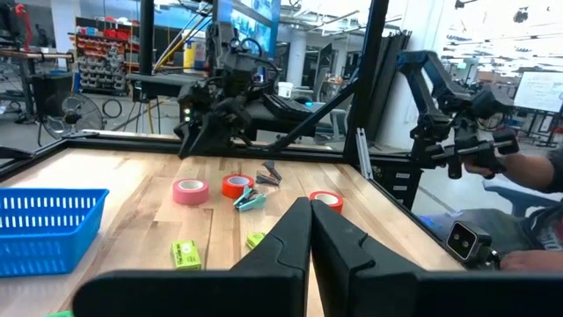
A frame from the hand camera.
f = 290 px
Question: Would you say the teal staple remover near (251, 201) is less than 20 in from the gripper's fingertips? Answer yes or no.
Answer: Yes.

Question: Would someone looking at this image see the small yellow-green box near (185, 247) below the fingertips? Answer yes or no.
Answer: Yes.

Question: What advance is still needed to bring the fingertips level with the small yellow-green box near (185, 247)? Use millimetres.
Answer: 207 mm from the fingertips.

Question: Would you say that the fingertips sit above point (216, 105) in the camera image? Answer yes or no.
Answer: No.

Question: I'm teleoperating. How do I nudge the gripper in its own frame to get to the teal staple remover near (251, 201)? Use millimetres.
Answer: Measured from the fingertips in the end effector's frame, the teal staple remover near (251, 201) lies 71 mm to the left, 187 mm down and 361 mm forward.

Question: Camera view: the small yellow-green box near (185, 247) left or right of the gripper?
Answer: Left!

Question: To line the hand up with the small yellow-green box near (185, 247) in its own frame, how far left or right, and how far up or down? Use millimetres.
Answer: It's 138 mm to the left and 173 mm down.

